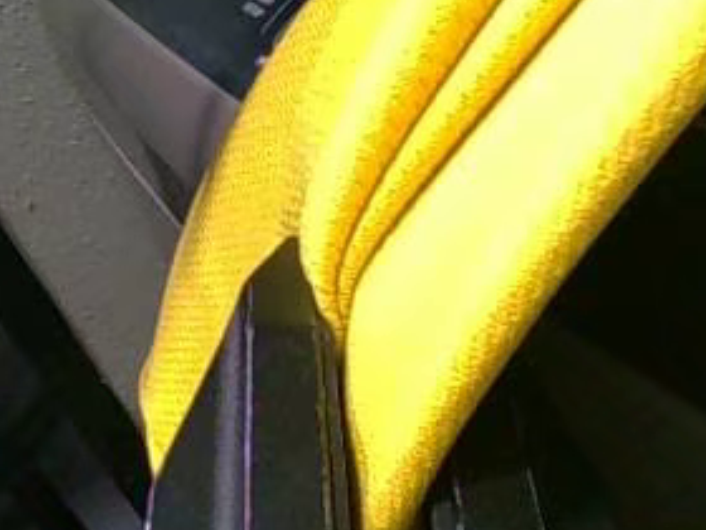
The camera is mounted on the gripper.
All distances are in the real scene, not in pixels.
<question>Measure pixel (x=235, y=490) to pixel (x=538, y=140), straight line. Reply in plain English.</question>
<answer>I'd say 3.1 cm.</answer>
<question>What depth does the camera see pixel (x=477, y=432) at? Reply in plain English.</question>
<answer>Pixel (x=477, y=432) sits about 7.6 cm away.</answer>
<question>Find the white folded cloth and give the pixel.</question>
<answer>This photo doesn't show any white folded cloth.</answer>
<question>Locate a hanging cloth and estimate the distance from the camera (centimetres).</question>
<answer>(x=437, y=296), 7.3 cm</answer>
